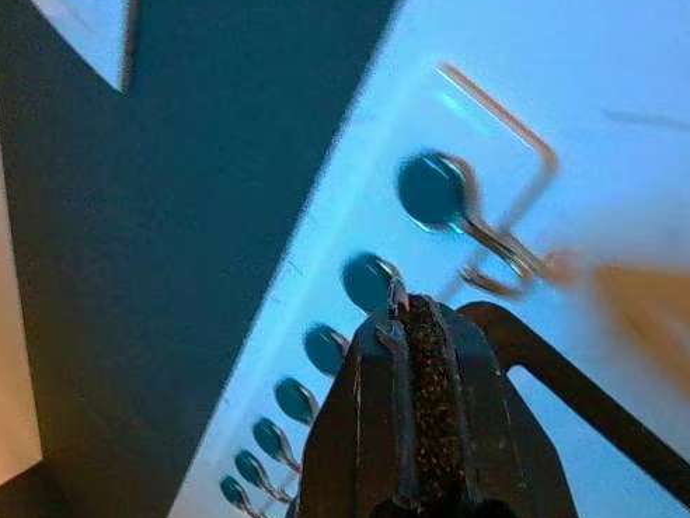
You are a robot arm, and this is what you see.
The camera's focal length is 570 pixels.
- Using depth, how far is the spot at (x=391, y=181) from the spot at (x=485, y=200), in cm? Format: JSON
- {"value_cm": 2.8}
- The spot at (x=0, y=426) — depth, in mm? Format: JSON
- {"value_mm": 764}
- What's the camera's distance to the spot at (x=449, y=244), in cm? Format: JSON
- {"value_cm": 14.8}
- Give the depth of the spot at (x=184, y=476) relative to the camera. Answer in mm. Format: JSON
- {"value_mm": 370}
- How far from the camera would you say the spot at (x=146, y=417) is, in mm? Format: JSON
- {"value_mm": 374}
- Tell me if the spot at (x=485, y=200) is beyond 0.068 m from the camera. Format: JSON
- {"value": true}
